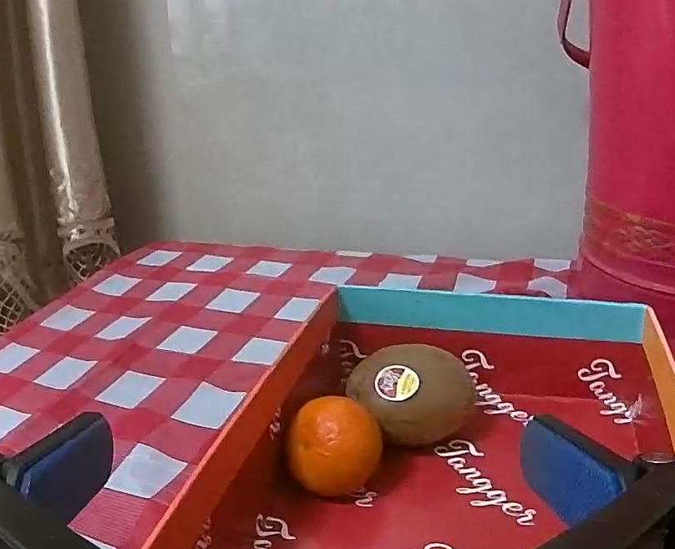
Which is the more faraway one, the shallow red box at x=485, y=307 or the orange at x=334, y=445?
The shallow red box, by depth.
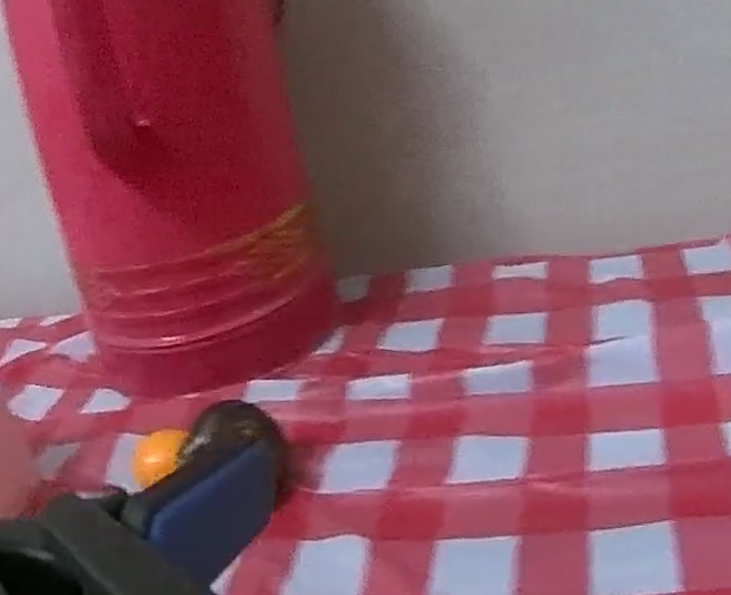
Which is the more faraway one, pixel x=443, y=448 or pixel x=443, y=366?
Pixel x=443, y=366, by depth.
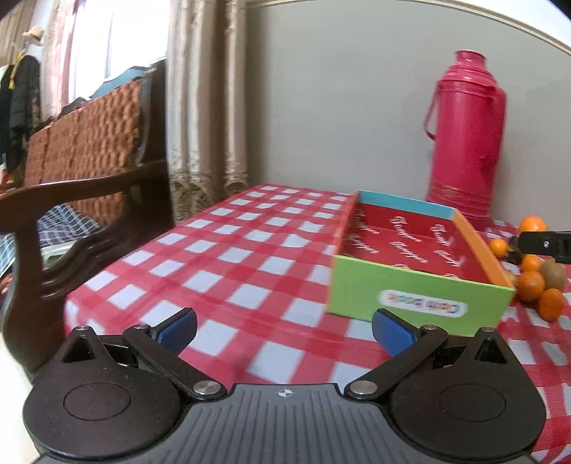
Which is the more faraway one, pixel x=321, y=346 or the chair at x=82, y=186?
The chair at x=82, y=186, by depth.
